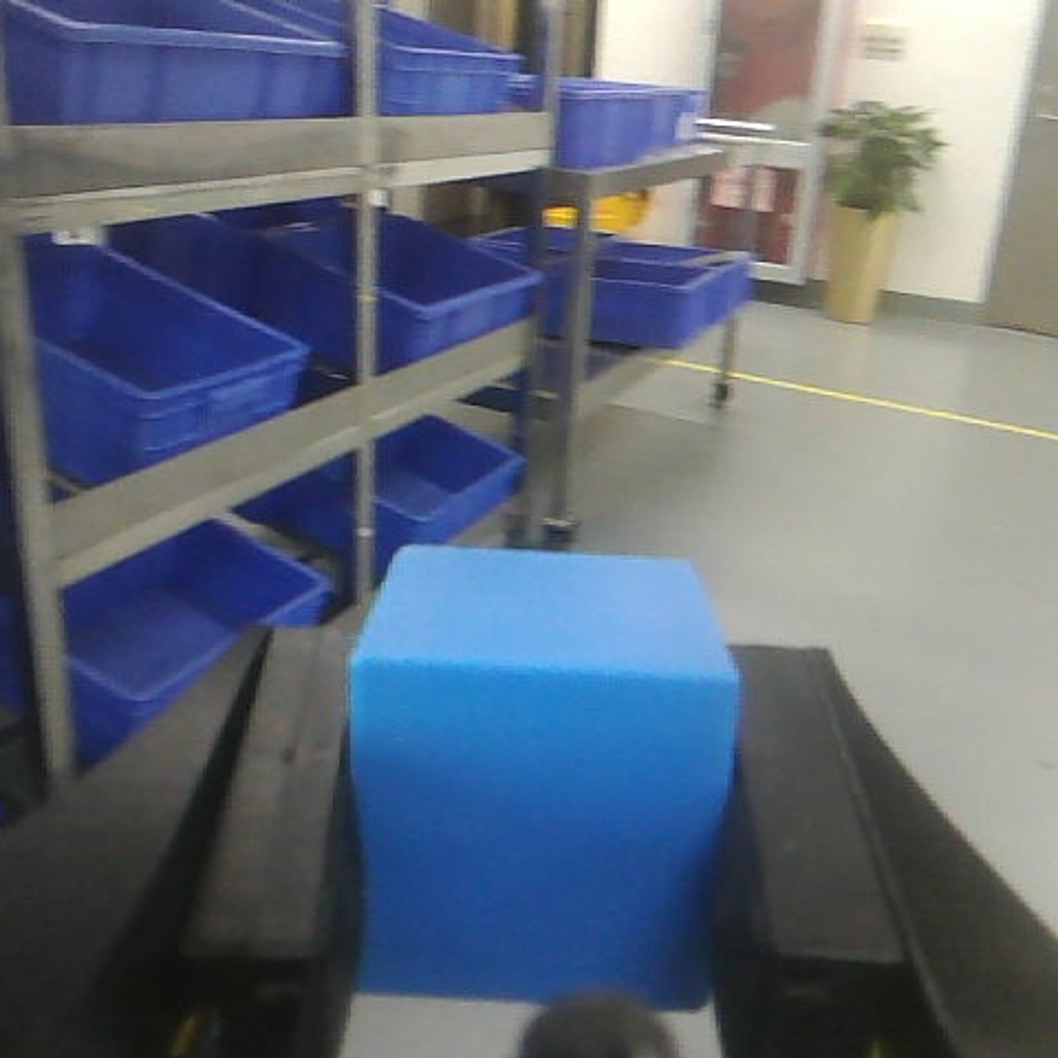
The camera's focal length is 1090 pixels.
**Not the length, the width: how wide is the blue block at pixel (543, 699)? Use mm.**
Around 32 mm.

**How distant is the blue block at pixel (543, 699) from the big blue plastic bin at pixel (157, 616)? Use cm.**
Around 176.1 cm.

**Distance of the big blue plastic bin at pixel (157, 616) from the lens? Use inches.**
Around 68.9 in.

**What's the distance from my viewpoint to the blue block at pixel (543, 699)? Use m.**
Around 0.091 m.

